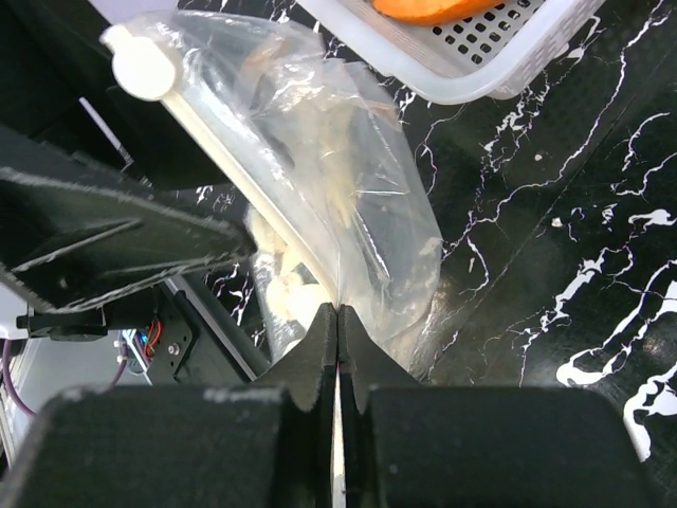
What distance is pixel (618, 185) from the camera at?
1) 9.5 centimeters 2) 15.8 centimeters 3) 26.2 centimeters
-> 3
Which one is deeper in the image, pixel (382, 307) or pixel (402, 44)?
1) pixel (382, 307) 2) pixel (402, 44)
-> 2
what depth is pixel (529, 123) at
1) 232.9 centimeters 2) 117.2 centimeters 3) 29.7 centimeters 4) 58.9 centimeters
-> 3
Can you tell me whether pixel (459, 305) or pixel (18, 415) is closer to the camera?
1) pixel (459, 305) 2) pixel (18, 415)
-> 1
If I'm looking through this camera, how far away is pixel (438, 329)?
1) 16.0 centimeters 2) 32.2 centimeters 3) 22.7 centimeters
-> 2
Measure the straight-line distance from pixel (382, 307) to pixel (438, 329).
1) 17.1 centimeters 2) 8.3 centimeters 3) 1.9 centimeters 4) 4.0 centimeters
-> 1
